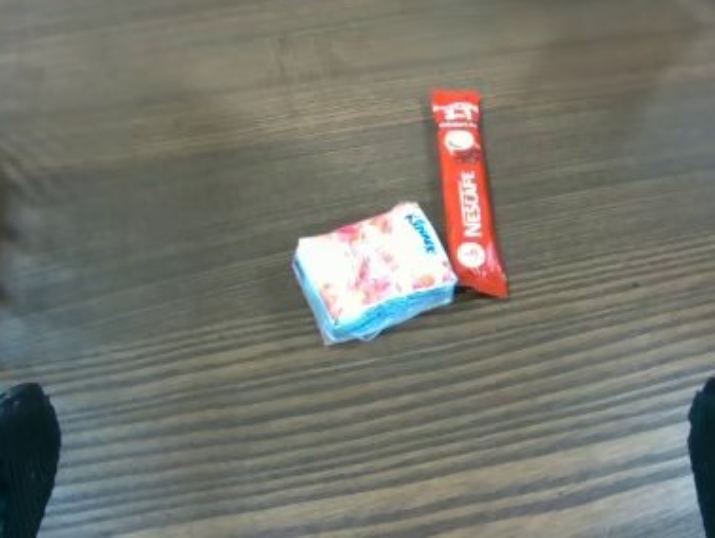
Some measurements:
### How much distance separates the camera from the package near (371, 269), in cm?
approx. 30.4 centimeters

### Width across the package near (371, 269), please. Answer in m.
approx. 0.071 meters

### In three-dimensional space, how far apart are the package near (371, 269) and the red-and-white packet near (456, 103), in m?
approx. 0.152 meters

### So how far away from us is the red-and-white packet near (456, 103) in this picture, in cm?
approx. 40.7 centimeters

